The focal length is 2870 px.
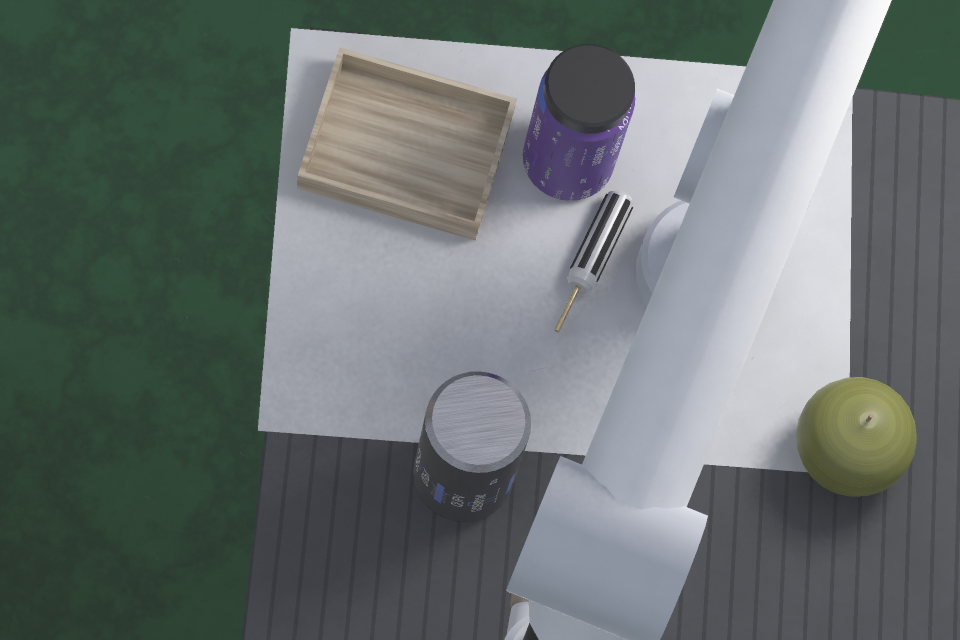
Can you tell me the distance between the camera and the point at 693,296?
1402 millimetres

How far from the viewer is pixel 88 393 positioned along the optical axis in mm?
2799

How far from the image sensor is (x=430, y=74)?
1.96 metres

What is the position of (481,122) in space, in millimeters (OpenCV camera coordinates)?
(1, -136, 1973)

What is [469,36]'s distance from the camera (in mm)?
2962

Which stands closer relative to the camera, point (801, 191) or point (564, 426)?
point (801, 191)

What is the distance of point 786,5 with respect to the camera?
1439mm

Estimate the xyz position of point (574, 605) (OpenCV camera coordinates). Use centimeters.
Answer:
(4.6, 13.8, 138.3)

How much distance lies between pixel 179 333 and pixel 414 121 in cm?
90.7

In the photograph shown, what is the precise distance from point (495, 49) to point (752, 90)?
1.915 ft

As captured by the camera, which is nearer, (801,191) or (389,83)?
(801,191)

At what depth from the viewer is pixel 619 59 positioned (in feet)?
6.10

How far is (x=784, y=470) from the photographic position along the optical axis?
1911 mm

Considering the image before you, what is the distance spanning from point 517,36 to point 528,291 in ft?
3.49

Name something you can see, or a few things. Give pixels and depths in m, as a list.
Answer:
- can [471,446]: 1.770 m
- jar [579,122]: 1.842 m

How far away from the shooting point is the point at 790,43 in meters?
1.43

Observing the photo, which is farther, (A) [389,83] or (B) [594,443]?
(A) [389,83]

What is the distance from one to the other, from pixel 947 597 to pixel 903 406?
0.13m
